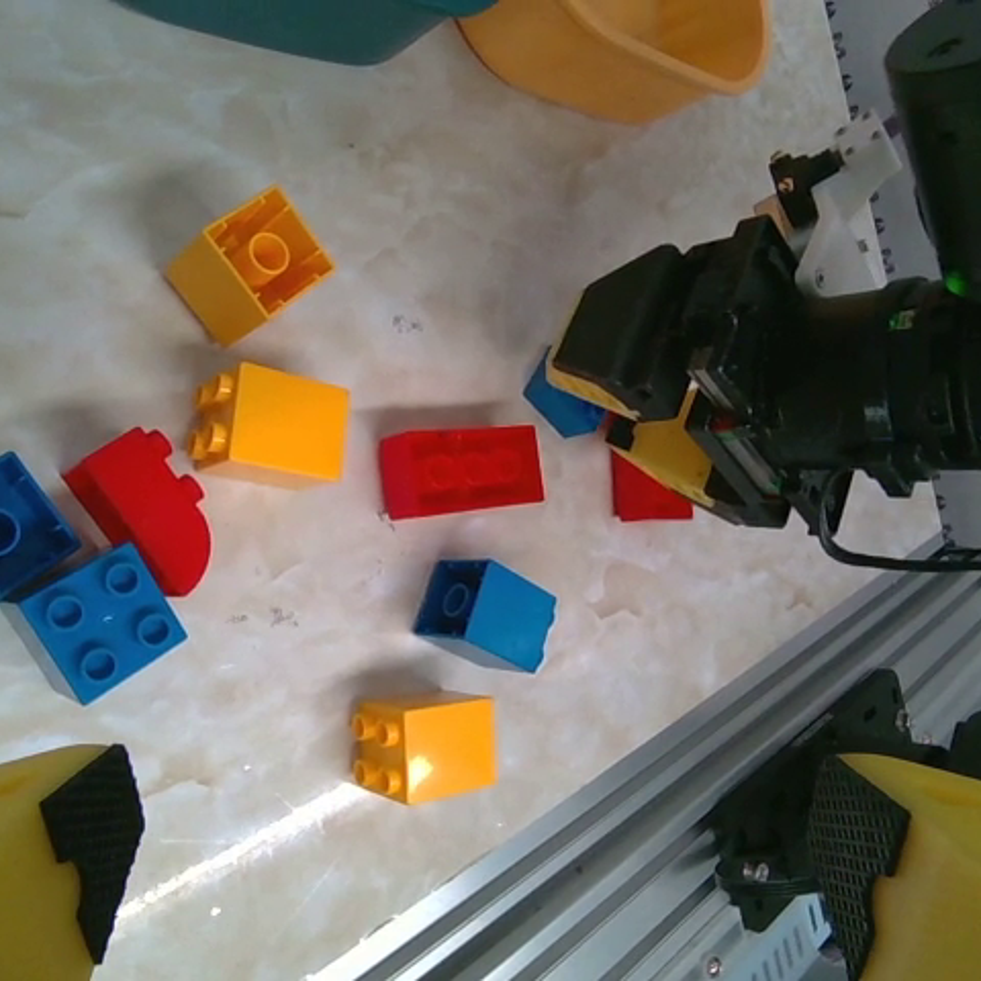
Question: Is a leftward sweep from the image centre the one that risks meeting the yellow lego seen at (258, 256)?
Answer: yes

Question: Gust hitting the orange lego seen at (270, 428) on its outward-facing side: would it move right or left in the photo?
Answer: right

